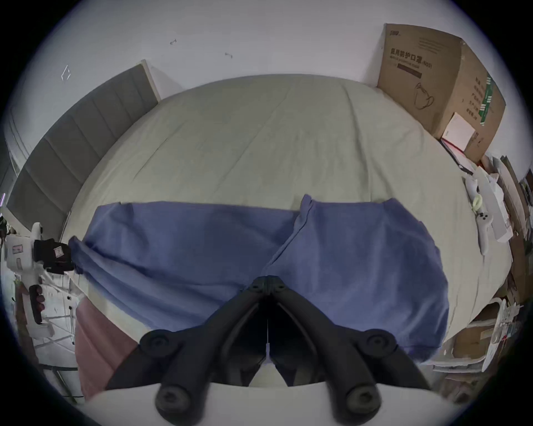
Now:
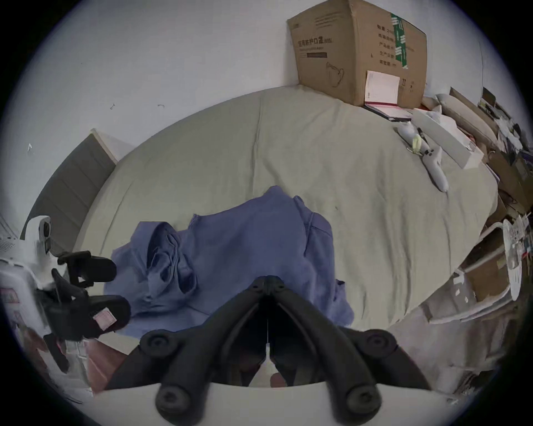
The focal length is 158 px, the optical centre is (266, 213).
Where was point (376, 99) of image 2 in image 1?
[450, 139]
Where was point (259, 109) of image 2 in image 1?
[346, 98]
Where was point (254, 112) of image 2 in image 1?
[342, 98]
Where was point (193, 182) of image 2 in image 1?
[284, 149]
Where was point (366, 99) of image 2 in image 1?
[444, 135]
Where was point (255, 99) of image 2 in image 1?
[336, 85]
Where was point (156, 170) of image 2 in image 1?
[221, 118]
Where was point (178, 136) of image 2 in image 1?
[248, 91]
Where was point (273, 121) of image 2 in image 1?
[367, 118]
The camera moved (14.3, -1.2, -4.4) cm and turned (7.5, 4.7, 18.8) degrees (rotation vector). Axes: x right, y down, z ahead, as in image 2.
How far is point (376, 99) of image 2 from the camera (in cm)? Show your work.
Match in image 1: (450, 139)
Lens distortion: too large to triangulate
Depth ≈ 43.7 cm
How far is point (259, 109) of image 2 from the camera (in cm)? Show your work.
Match in image 1: (346, 98)
Lens distortion: too large to triangulate
Depth ≈ 53.8 cm
